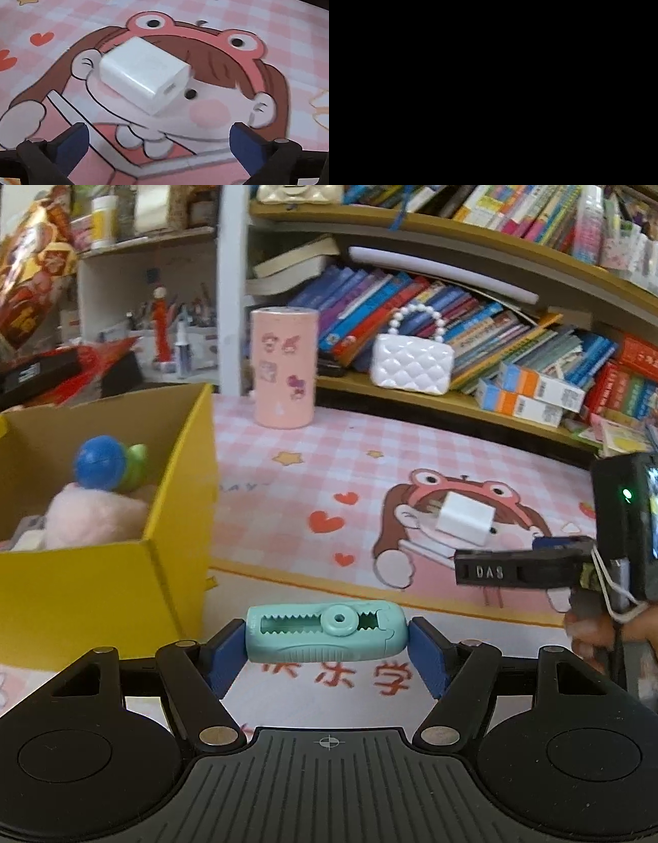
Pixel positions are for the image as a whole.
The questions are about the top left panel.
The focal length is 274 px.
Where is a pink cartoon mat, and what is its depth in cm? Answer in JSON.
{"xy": [239, 1], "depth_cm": 33.1}
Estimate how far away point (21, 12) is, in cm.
29.6
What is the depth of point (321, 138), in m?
0.17
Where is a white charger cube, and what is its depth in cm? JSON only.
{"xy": [143, 74], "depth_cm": 18.6}
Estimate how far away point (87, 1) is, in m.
0.32
